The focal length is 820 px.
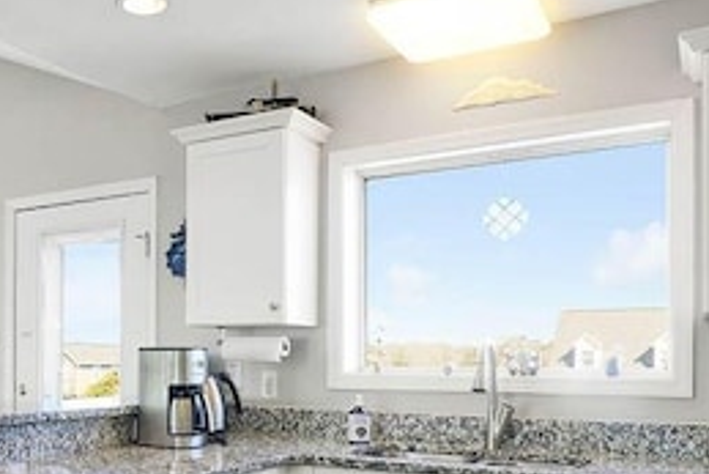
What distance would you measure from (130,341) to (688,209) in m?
2.38

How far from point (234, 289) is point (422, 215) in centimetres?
82

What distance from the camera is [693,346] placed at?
2960 millimetres

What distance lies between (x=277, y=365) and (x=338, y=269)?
483 millimetres

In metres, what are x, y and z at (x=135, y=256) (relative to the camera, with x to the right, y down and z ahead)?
(-1.07, 0.09, 3.92)

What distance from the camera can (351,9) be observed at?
3.02 metres

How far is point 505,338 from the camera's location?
3291 mm

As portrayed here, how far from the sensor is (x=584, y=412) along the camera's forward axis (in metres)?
3.06

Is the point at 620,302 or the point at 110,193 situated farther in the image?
the point at 110,193

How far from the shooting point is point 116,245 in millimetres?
4015

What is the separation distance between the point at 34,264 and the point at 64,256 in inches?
7.1

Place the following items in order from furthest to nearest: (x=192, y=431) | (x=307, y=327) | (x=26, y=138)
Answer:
(x=26, y=138) → (x=307, y=327) → (x=192, y=431)

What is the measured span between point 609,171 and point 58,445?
2.16m

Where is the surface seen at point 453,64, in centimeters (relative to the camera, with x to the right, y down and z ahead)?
(33, -63, 340)

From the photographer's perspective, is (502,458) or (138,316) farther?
(138,316)

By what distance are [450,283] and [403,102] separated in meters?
0.73

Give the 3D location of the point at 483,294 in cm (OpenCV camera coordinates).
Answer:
(47, 24, 338)

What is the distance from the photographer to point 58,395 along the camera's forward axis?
4.05m

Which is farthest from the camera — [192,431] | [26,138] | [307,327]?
[26,138]

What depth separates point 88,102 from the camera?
412 cm

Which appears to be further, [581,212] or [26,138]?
[26,138]

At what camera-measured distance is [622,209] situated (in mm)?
3222

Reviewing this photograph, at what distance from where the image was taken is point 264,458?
2.65 meters
